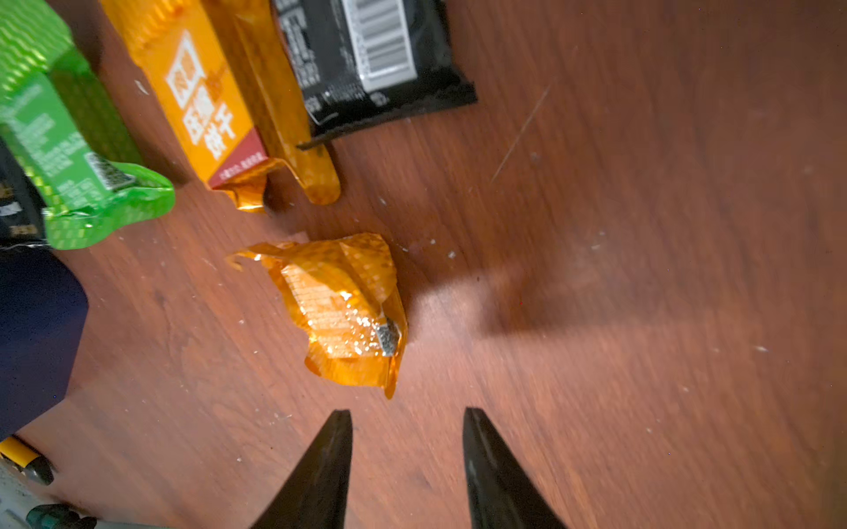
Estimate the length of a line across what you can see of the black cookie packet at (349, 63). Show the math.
True size ≈ 3.9 cm
Edge pixels: (295, 73), (450, 47)
Apparent size = √((450 − 295)² + (73 − 47)²) = 157 px
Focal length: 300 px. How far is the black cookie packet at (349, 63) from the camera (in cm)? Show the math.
Depth = focal length × true size / apparent size = 300 × 3.9 / 157 = 7.5 cm
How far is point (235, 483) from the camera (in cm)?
21.7
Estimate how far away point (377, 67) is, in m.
0.069
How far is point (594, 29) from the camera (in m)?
0.069
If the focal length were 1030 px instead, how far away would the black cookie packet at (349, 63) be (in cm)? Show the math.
Depth = focal length × true size / apparent size = 1030 × 3.9 / 157 = 25.6 cm
